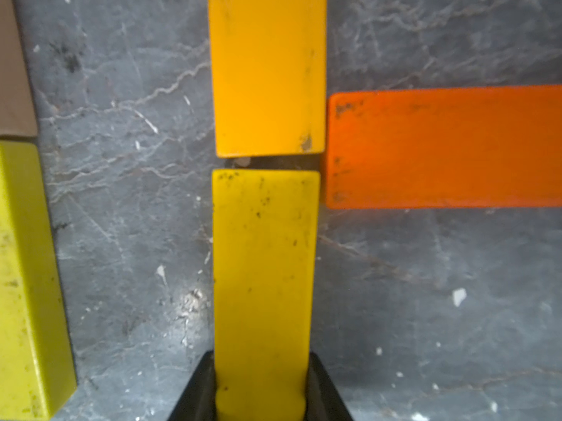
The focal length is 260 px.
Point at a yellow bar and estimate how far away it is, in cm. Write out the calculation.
Pixel: (267, 21)
Edges: (212, 71), (325, 71)
Span in pixels = 325 − 212 = 113 px
Physical span ≈ 2.8 cm
Distance = focal length × physical span ÷ span in pixels = 260 × 2.8 ÷ 113 = 6.4 cm
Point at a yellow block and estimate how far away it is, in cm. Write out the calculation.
Pixel: (257, 348)
Edges: (214, 308), (310, 308)
Span in pixels = 310 − 214 = 96 px
Physical span ≈ 2.8 cm
Distance = focal length × physical span ÷ span in pixels = 260 × 2.8 ÷ 96 = 7.6 cm
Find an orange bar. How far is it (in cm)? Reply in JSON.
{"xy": [511, 146], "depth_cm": 6.8}
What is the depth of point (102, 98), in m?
0.08
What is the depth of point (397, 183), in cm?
7.2
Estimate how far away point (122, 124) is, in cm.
8.4
